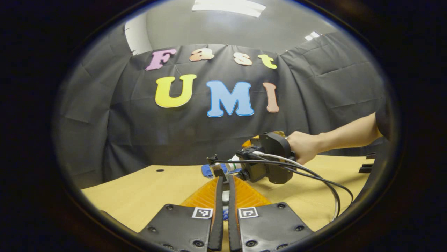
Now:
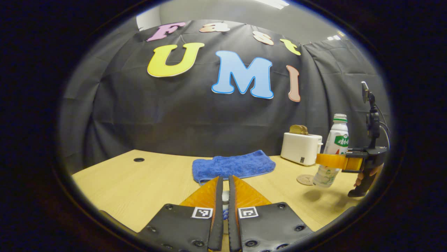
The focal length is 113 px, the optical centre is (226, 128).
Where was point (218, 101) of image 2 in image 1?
[213, 122]
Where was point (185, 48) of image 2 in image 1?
[182, 80]
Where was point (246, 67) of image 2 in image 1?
[230, 93]
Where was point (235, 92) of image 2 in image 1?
[224, 114]
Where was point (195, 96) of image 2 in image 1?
[196, 120]
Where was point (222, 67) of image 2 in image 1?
[213, 95]
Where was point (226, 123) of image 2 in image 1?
[221, 137]
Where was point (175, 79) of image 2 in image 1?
[179, 108]
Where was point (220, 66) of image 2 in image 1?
[211, 95]
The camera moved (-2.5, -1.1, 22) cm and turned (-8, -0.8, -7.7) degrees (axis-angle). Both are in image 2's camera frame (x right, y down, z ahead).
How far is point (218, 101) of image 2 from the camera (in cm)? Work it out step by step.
In image 1: (213, 122)
Lens distortion: too large to triangulate
Depth by eye ≈ 56.1 cm
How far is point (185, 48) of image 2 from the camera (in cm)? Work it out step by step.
In image 1: (182, 80)
Lens distortion: too large to triangulate
Depth by eye ≈ 48.1 cm
